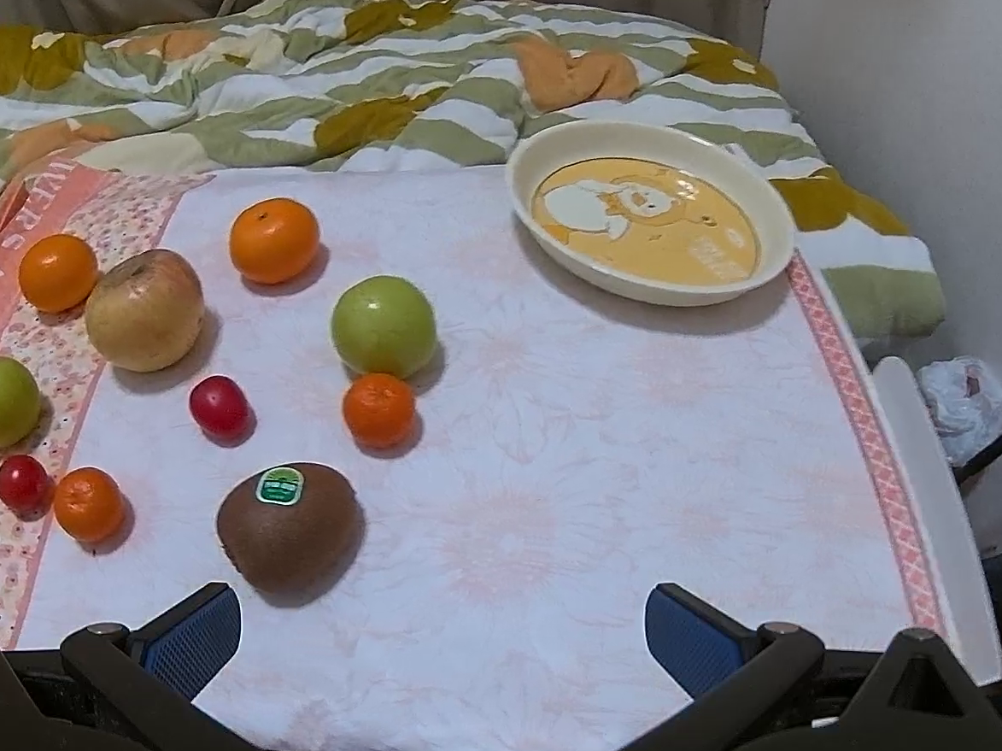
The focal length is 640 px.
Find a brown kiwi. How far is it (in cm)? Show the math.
Location: (289, 526)
Edge pixels: (233, 564), (356, 497)
Apparent size = √((356 - 233)² + (564 - 497)²) = 140 px
Real size ≈ 6.2 cm
Depth = focal length · real size / apparent size = 640 · 6.2 / 140 = 28.3 cm
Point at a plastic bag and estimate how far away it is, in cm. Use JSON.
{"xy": [963, 405], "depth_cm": 63.9}
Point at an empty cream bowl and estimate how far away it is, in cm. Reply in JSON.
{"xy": [652, 213], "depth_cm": 41.7}
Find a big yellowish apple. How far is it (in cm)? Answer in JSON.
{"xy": [145, 308], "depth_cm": 31.5}
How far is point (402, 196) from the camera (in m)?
0.440
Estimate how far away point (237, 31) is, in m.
1.041
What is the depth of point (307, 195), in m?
0.448
